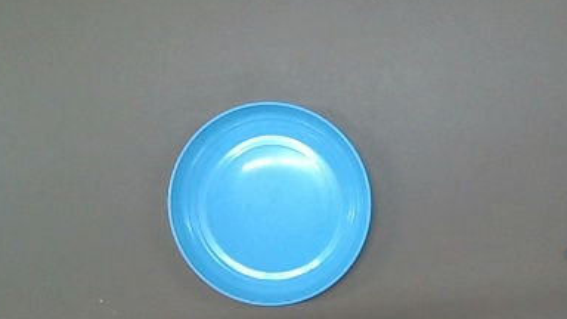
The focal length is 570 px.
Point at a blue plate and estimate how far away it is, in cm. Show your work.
Pixel: (269, 186)
Edge pixels: (269, 102), (269, 304)
Size in pixels = 304 − 102 = 202 px
Physical size ≈ 19.8 cm
Depth = focal length × physical size ÷ size in pixels = 570 × 19.8 ÷ 202 = 55.9 cm
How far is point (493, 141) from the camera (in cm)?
56.9
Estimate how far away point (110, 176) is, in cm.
58.1
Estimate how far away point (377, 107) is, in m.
0.570
